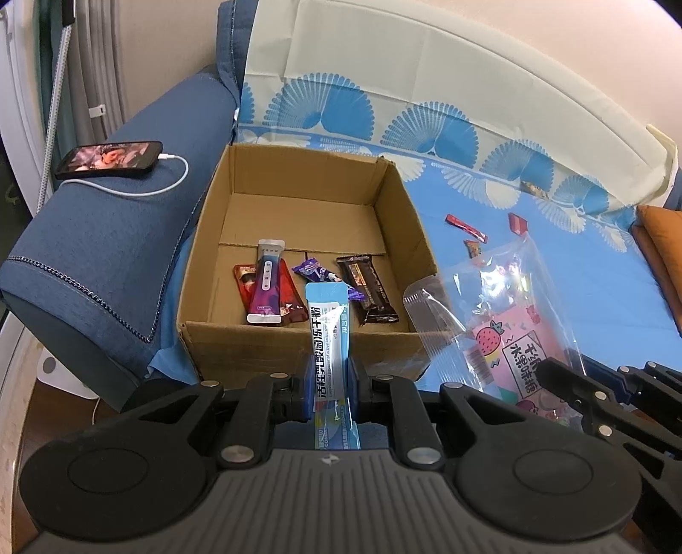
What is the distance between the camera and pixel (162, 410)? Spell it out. Three inches
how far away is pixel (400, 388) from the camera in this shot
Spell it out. Four inches
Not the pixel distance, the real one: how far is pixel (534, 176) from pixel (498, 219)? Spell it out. Eleven inches
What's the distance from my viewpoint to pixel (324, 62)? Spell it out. Twenty-four inches
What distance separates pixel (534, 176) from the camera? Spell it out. Thirty-one inches
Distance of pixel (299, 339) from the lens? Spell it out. Eleven inches
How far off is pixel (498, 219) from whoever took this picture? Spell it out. Twenty-seven inches
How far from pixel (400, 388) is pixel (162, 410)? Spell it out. Three inches
